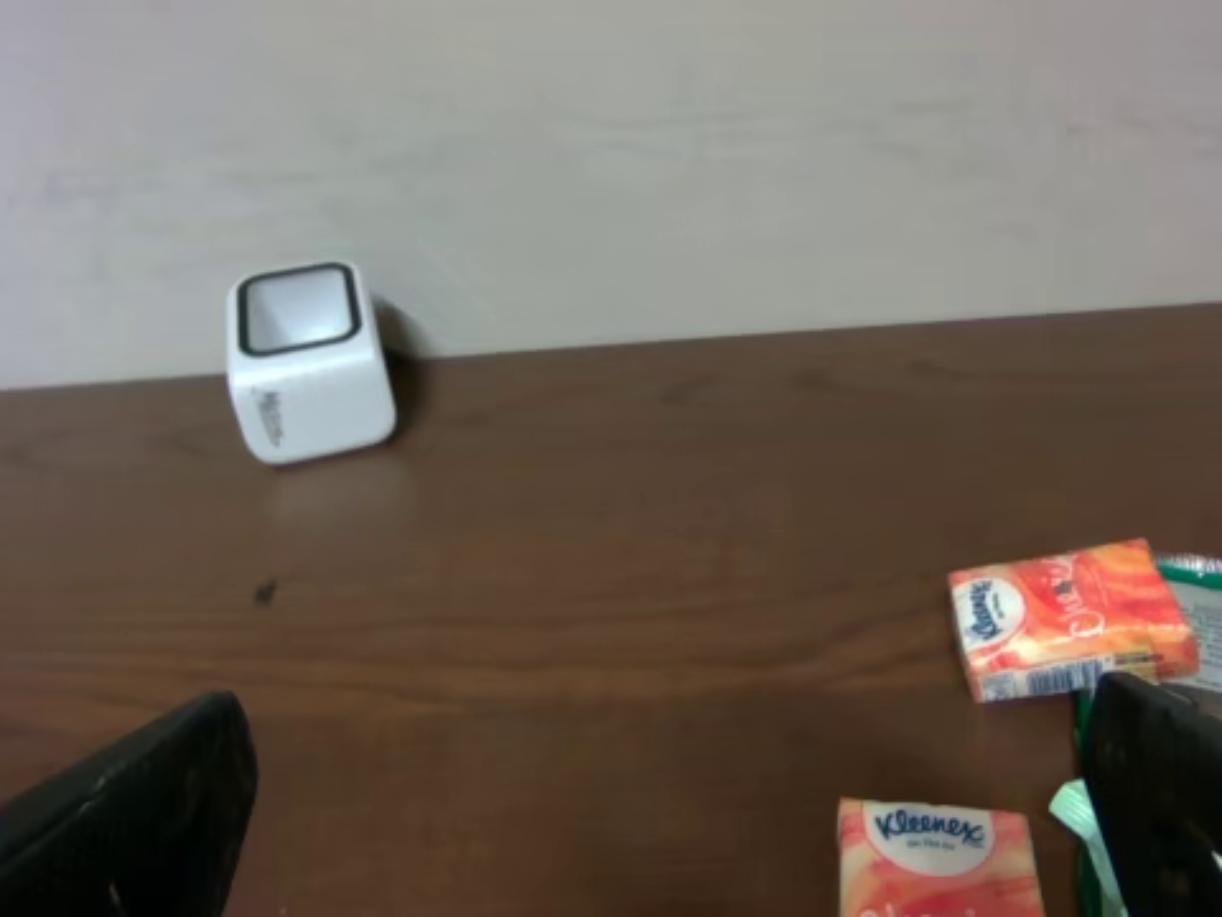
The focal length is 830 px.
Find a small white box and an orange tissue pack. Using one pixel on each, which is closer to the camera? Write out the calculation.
Small white box: pixel (311, 396), depth ~ 48.5 cm
Orange tissue pack: pixel (1070, 615), depth ~ 29.1 cm
Comparison: 29.1 < 48.5
Closer: orange tissue pack
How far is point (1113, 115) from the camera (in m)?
0.543
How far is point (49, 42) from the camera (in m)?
0.512
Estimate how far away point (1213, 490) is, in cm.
41.1
